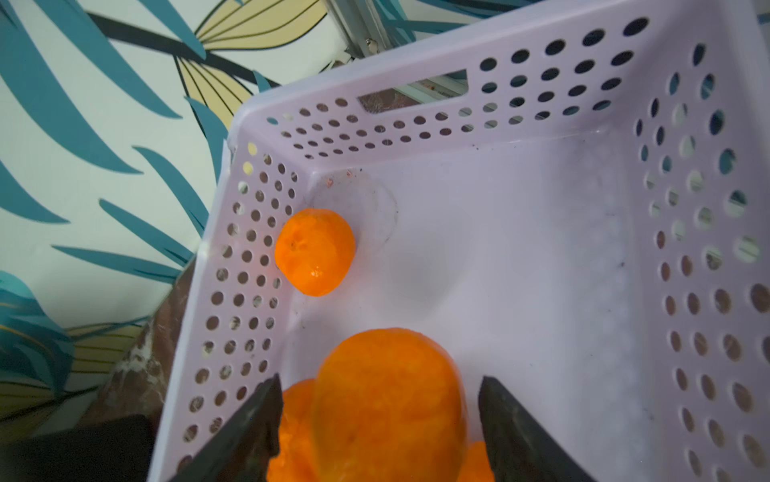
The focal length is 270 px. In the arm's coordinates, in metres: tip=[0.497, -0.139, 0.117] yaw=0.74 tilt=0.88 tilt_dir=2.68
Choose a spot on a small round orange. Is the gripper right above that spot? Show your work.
Small round orange: pixel (317, 242)
Spot straight below the gripper: (438, 368)
Error right in the image ≈ -0.069 m
Error up in the image ≈ 0.077 m
Image right, in the arm's axes = (cos(yaw), sin(yaw)) = (cos(0.74), sin(0.74)) = (0.738, 0.674)
Image up, in the arm's axes = (-sin(yaw), cos(yaw)) = (-0.674, 0.738)
Move = error right × image right + error up × image up = -0.069 × (0.738, 0.674) + 0.077 × (-0.674, 0.738) = (-0.103, 0.010) m
Target = tip + move = (0.497, -0.139) + (-0.103, 0.010) = (0.394, -0.129) m
Distance to move = √((-0.103)² + 0.010²) = 0.103 m
Lined up (within 0.02 m)? 0.103 ≥ 0.02, so no
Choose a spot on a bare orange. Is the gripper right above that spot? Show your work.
Bare orange: pixel (292, 467)
Spot straight below the gripper: (438, 368)
Error right in the image ≈ -0.065 m
Error up in the image ≈ -0.041 m
Image right, in the arm's axes = (cos(yaw), sin(yaw)) = (cos(0.74), sin(0.74)) = (0.738, 0.674)
Image up, in the arm's axes = (-sin(yaw), cos(yaw)) = (-0.674, 0.738)
Move = error right × image right + error up × image up = -0.065 × (0.738, 0.674) + (-0.041) × (-0.674, 0.738) = (-0.020, -0.074) m
Target = tip + move = (0.497, -0.139) + (-0.020, -0.074) = (0.477, -0.213) m
Distance to move = √((-0.020)² + (-0.074)²) = 0.077 m
Lined up (within 0.02 m)? 0.077 ≥ 0.02, so no
